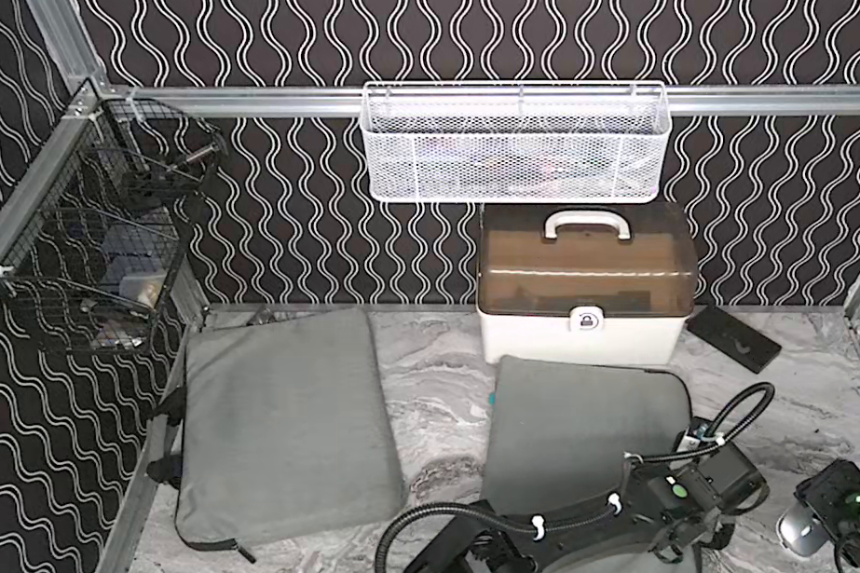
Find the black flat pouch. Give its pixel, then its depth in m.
(737, 342), 1.155 m
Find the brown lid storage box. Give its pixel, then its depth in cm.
(577, 282), 98.2 cm
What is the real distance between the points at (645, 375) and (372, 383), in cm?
43.3
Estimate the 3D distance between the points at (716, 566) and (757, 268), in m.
0.542
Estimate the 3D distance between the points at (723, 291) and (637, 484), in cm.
65.7
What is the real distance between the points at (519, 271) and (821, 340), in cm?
57.1
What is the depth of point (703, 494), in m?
0.745
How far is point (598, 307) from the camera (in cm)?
101.8
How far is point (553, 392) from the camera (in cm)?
106.0
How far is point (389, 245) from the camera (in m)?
1.179
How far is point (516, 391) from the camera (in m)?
1.082
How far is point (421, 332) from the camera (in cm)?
120.1
